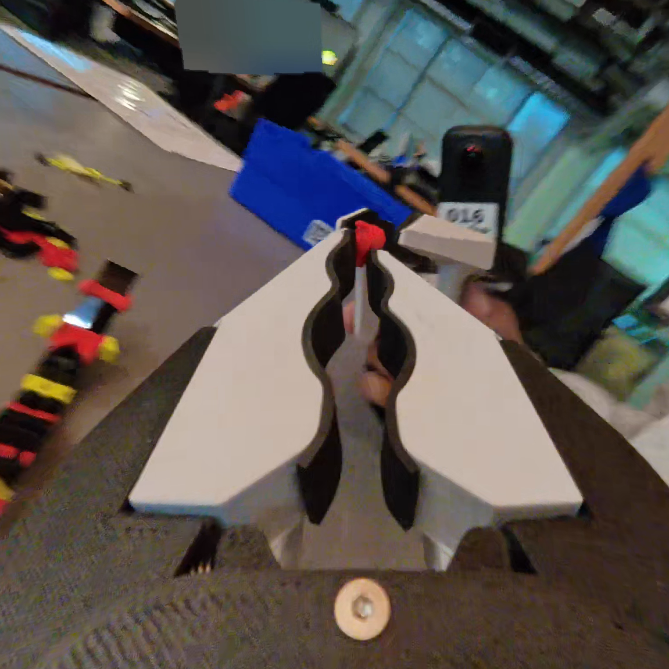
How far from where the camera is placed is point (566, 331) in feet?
7.629

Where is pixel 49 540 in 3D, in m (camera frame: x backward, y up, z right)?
(-0.066, -0.026, -0.036)

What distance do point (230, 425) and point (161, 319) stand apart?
9.30 inches

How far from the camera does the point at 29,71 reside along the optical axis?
0.522 m

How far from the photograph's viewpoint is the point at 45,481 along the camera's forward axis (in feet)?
0.586

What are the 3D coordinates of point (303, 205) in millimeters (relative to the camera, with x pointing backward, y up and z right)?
(-563, 162, -36)

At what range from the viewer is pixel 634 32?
3437 mm

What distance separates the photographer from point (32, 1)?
4276 millimetres

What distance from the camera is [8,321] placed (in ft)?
0.745

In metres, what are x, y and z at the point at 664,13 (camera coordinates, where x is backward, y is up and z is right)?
(-3.151, 2.466, 2.522)

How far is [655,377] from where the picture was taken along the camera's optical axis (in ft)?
11.528

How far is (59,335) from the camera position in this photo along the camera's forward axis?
0.212 meters

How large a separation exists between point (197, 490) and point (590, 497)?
5.5 centimetres

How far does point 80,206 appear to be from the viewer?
351 mm
